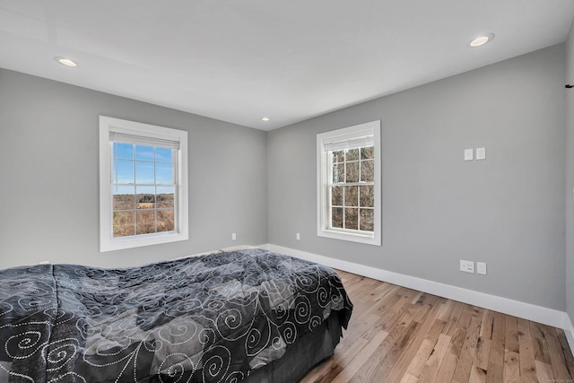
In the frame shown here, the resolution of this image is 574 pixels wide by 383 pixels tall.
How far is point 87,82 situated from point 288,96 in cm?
239

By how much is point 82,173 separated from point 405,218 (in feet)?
13.4

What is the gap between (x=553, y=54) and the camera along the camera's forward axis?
7.12ft

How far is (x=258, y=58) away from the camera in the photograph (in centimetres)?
235

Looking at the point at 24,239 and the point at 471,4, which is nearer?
the point at 471,4

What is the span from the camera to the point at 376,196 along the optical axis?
3348 millimetres

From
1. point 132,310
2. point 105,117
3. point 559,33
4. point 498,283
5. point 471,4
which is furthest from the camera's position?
point 105,117

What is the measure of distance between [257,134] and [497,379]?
14.8 ft

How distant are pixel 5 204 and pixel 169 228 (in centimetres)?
174

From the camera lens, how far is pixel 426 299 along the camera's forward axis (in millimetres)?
2746

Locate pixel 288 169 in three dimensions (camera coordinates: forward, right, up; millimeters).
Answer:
(4605, 26, 412)

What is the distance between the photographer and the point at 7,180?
8.28ft

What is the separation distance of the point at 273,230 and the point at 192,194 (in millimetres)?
1774

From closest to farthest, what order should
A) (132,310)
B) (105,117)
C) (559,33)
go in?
(132,310), (559,33), (105,117)

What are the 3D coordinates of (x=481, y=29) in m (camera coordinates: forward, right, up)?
(1.93, 1.56, 1.30)

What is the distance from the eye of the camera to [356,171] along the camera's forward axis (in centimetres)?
378

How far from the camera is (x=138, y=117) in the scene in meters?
3.38

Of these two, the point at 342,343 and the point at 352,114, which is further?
the point at 352,114

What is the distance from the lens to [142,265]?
1.96 meters

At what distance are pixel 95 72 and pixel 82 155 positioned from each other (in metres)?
1.02

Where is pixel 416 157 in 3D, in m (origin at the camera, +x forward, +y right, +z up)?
(3.00, 1.62, 0.43)

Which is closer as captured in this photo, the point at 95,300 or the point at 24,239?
the point at 95,300

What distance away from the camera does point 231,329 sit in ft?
3.90
